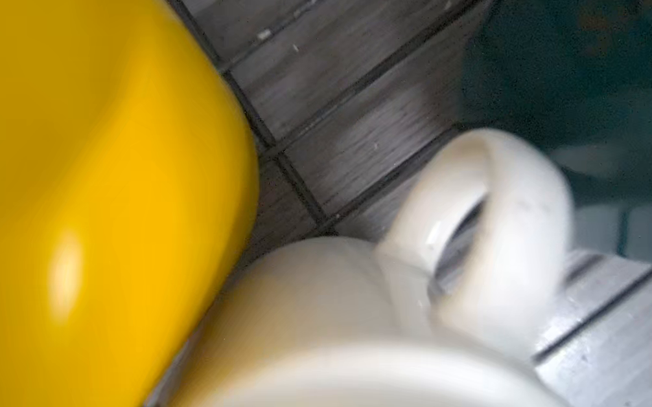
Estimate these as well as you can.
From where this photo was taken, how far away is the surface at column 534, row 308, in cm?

6.5 cm

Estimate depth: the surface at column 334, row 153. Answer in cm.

14.7 cm

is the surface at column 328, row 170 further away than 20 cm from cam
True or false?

false

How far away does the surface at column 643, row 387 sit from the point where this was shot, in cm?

16.7 cm

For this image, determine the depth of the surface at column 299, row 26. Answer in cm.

14.3 cm

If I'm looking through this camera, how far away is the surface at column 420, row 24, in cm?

14.6 cm

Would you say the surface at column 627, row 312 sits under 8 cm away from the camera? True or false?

false

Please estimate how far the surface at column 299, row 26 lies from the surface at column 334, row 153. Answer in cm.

3.9 cm

